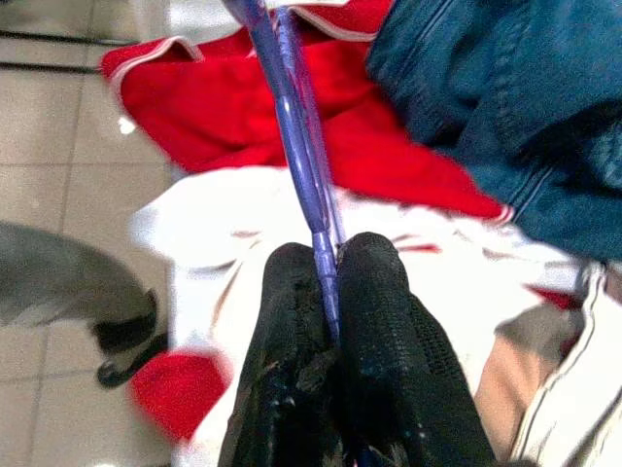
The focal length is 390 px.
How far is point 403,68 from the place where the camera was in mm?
214

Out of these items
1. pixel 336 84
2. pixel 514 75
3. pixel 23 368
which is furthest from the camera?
pixel 23 368

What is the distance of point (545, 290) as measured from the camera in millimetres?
195

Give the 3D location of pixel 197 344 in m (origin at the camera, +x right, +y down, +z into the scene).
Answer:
(-0.054, 0.055, 0.184)

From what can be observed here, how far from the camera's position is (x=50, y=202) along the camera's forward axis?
86.7 cm

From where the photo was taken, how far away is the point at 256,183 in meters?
0.21

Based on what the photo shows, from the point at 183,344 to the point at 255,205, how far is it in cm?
7.8

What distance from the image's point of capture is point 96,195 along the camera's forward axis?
0.90 meters

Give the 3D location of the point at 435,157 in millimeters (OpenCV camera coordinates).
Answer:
(69, -40, 218)

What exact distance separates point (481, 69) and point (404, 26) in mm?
47

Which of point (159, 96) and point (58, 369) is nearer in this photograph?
point (159, 96)

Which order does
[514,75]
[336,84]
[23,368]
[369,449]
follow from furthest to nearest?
[23,368] → [336,84] → [514,75] → [369,449]

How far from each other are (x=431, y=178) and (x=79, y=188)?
0.91m

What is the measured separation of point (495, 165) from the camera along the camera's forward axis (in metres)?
0.20

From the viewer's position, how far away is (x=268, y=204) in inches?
8.30

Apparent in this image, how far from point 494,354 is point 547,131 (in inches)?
4.22

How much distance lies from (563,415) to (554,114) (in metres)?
0.13

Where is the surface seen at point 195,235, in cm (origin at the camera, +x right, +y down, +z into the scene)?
(-6.1, 0.4, 20.4)

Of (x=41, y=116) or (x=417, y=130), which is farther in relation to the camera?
(x=41, y=116)

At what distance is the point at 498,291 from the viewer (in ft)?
0.64

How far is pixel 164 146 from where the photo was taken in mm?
233

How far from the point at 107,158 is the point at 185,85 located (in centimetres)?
82.2

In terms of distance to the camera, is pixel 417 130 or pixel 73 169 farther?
pixel 73 169
